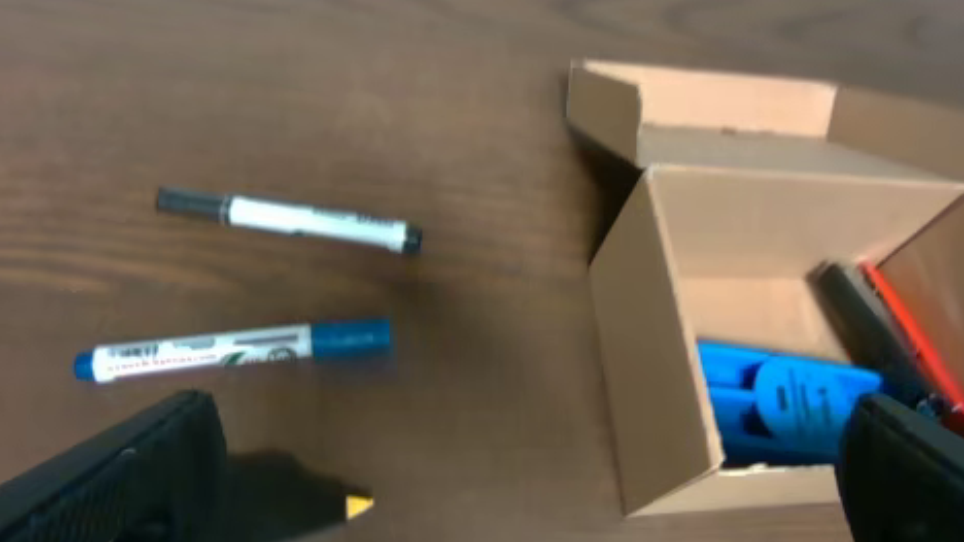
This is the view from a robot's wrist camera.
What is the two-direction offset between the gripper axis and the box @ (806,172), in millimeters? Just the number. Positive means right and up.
[+141, -67]
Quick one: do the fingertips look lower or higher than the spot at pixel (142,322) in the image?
lower
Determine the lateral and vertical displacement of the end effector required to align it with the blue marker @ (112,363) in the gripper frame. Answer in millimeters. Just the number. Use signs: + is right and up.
[-185, -127]
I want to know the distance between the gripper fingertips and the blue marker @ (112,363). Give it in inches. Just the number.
10.9
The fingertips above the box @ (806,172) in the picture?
no
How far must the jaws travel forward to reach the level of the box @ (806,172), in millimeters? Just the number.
237
